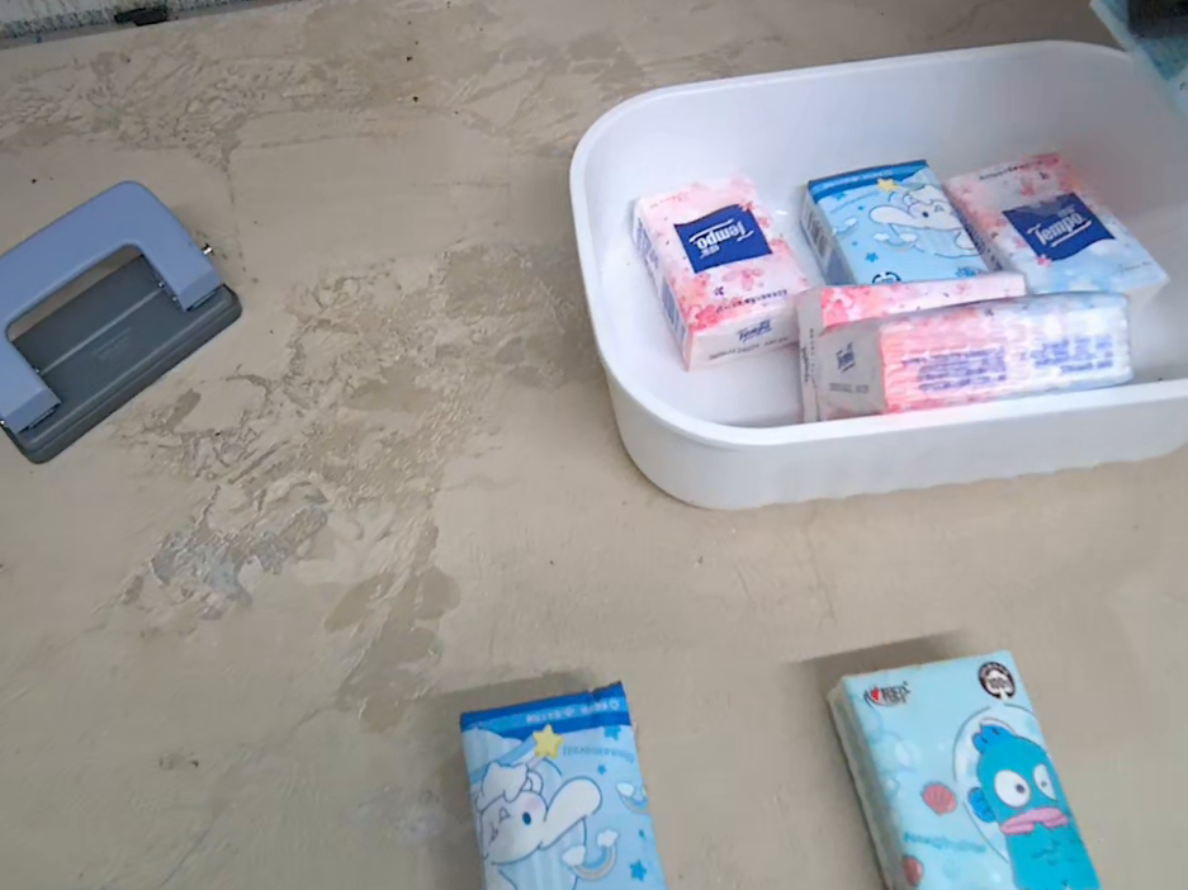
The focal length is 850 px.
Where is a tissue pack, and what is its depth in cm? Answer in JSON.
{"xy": [960, 786], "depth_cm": 23.5}
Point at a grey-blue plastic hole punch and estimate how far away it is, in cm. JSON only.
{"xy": [56, 374], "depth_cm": 35.0}
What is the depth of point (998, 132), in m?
0.36
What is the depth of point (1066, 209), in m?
0.34
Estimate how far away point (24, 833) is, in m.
0.27
